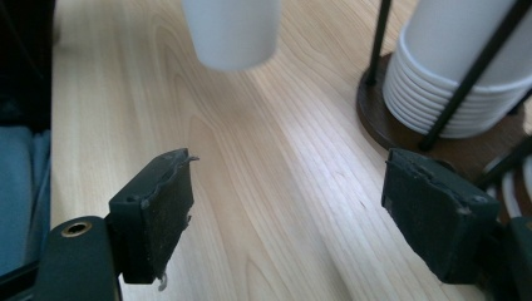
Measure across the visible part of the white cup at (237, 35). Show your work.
Physical span: about 5.1 cm
Edges: (191, 35), (276, 35)
Apparent span = 276 - 191 = 85 px
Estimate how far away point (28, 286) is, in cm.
5.9
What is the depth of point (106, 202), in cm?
20.1
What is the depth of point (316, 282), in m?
0.154
